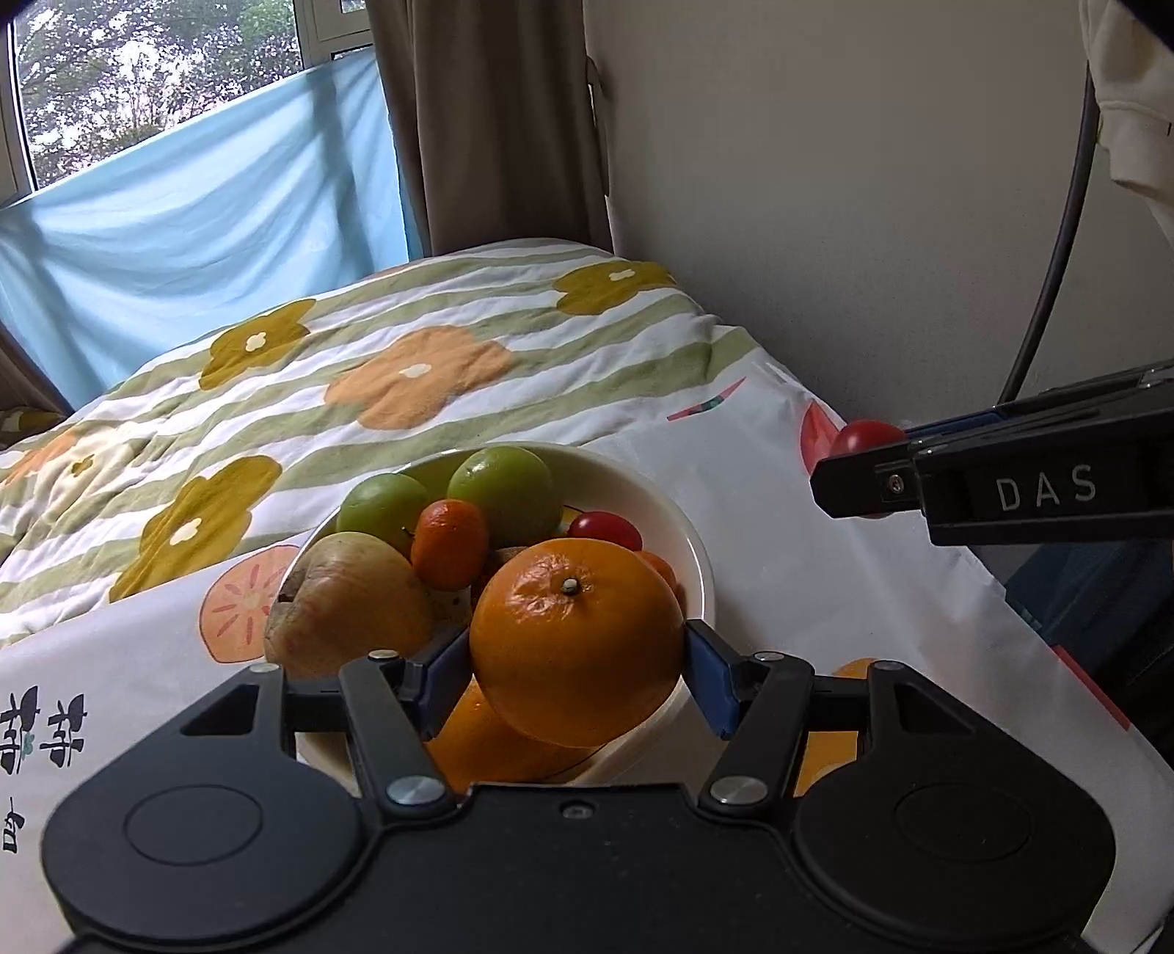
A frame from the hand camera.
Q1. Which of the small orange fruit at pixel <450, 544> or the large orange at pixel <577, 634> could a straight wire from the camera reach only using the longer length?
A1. The small orange fruit

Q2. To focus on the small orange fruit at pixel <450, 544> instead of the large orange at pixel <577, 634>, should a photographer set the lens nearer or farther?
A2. Farther

